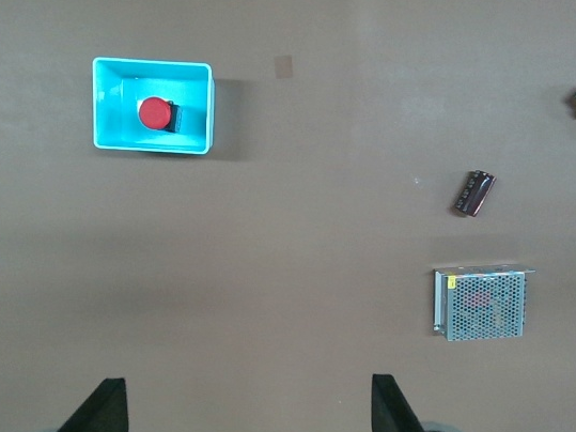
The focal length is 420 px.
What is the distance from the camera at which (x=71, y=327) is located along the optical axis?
615mm

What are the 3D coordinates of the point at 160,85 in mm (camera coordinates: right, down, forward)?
(-175, -179, 568)

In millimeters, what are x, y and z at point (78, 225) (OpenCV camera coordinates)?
(-305, 13, 593)

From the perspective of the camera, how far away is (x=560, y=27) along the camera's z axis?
569 millimetres

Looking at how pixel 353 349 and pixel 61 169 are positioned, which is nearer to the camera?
pixel 61 169

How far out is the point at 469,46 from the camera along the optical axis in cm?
56.9

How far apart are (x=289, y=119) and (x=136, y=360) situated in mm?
431

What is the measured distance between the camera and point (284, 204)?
596 millimetres

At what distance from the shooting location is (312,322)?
0.622m

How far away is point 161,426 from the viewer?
0.642m

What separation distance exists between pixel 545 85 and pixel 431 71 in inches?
6.29

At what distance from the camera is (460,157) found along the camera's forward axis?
1.939ft

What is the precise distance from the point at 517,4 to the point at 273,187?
0.407m

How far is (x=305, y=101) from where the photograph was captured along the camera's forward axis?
57.5cm

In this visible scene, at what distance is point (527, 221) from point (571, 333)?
192 millimetres

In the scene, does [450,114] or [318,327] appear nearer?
[450,114]

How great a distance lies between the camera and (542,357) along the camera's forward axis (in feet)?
2.094

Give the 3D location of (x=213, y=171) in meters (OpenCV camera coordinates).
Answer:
(-0.106, -0.062, 0.586)

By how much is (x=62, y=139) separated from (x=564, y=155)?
0.709m

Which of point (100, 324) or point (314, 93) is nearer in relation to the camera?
point (314, 93)

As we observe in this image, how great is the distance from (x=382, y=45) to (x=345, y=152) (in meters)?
0.149
